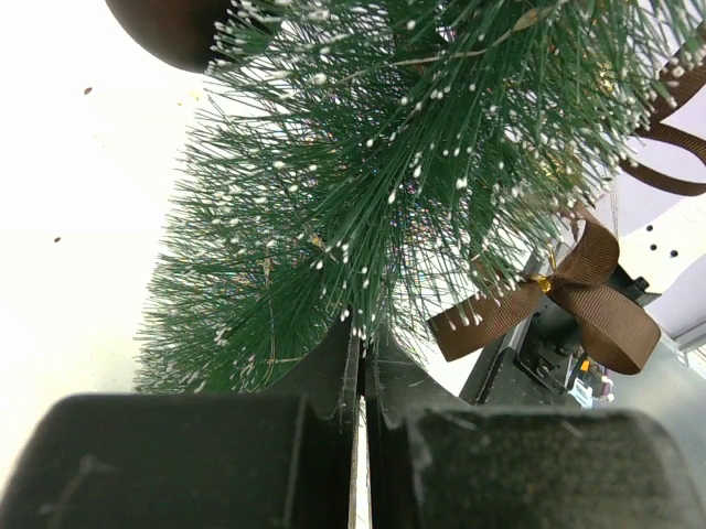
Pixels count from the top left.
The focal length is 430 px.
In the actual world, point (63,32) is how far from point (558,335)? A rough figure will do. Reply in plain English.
Close to 703 millimeters.
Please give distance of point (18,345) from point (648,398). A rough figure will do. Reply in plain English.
Around 739 millimeters.
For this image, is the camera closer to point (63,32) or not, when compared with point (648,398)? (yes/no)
yes
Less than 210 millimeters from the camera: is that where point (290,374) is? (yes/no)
yes
